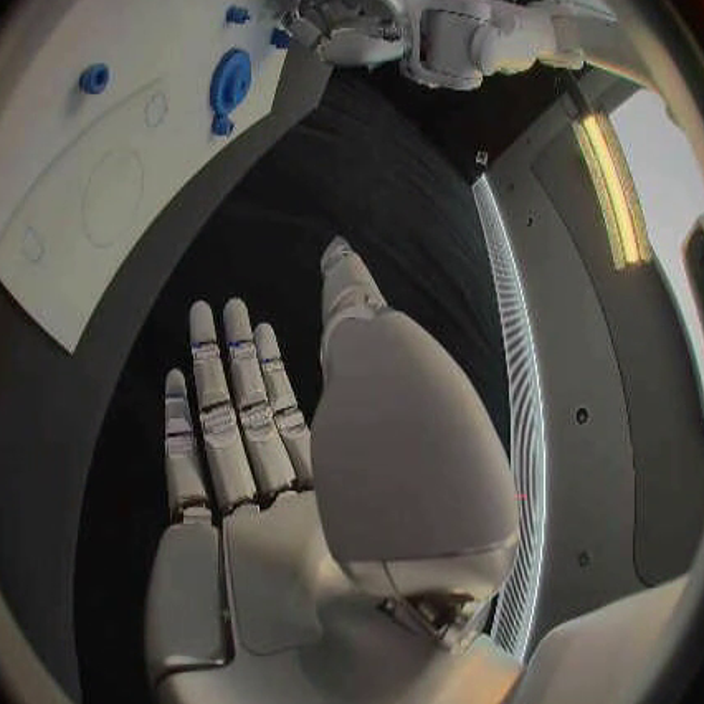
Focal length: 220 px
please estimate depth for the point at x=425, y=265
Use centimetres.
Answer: ~108.7 centimetres
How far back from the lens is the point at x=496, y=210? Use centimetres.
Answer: ~178.8 centimetres
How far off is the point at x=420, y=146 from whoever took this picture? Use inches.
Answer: ~67.4 inches
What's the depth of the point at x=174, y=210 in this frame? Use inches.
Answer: ~7.4 inches
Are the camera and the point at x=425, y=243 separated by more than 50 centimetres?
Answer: yes
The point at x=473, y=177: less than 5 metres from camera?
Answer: yes
